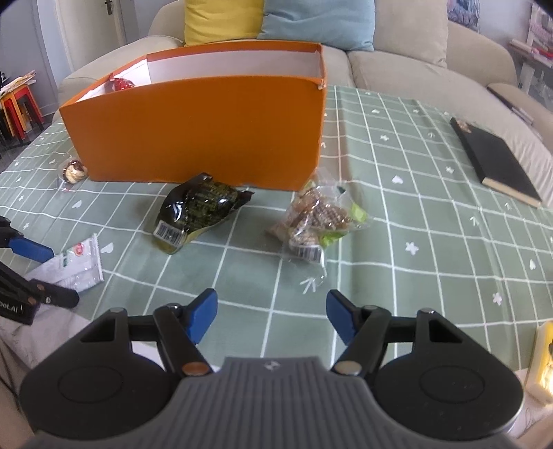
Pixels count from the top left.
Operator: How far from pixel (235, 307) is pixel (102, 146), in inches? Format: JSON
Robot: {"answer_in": 9.1}
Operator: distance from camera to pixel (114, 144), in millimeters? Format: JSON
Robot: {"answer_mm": 232}
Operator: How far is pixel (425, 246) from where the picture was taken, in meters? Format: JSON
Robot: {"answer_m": 0.212}
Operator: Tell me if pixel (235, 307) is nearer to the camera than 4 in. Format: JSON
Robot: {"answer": false}
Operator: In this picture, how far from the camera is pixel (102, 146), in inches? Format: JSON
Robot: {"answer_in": 9.2}
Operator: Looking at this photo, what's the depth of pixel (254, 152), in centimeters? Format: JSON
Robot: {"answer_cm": 22.6}
